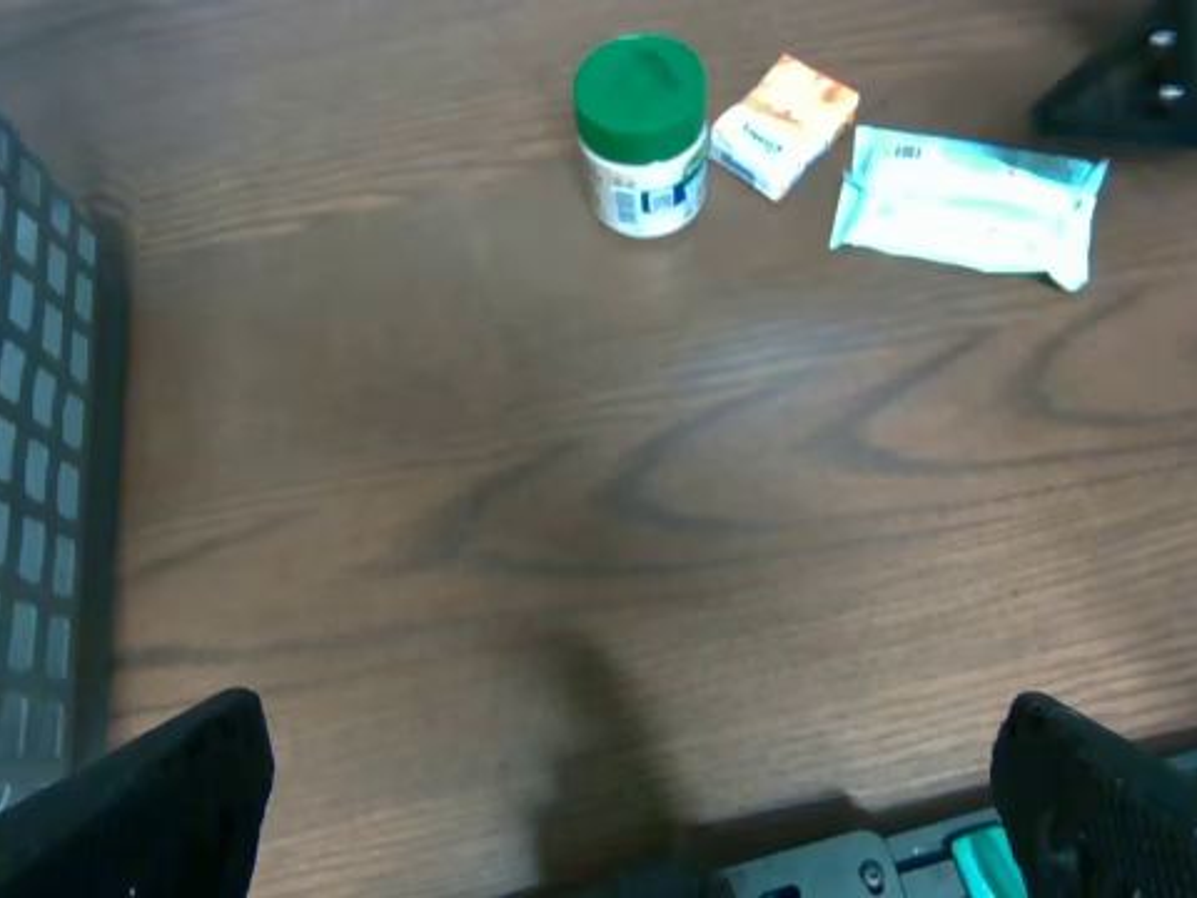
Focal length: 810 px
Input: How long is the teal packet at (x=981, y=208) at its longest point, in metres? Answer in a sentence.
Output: At full length, the teal packet at (x=981, y=208) measures close to 0.130 metres.
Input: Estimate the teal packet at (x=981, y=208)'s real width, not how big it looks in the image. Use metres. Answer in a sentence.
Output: For the teal packet at (x=981, y=208), the width is 0.068 metres.
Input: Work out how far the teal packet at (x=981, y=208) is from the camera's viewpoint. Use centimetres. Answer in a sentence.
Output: Along the camera's viewing axis, the teal packet at (x=981, y=208) is 42.7 centimetres out.
